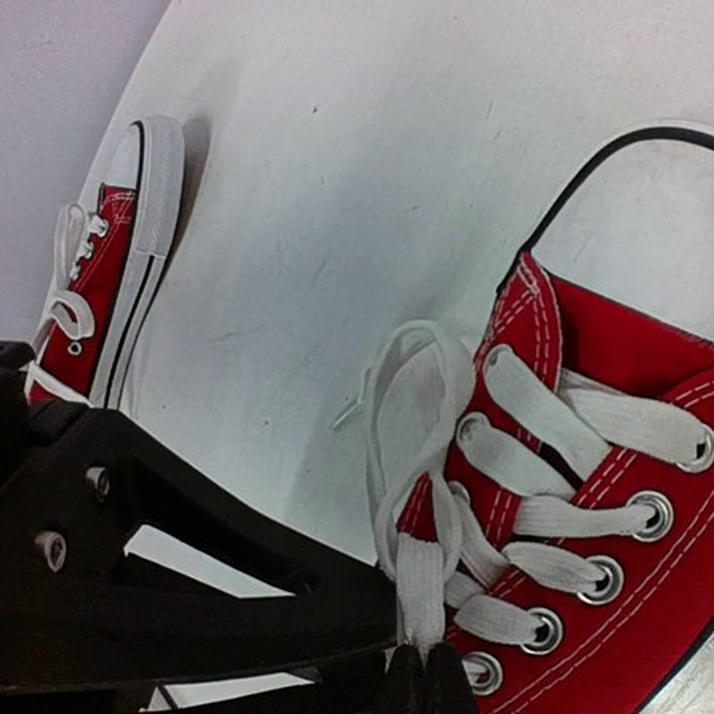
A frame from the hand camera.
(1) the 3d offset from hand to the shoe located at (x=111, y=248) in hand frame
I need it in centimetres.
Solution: 18.2 centimeters left, then 3.6 centimeters up, then 21.8 centimeters forward
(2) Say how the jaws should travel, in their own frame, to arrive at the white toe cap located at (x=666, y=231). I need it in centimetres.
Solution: 4.6 centimeters right, then 7.0 centimeters up, then 4.4 centimeters forward
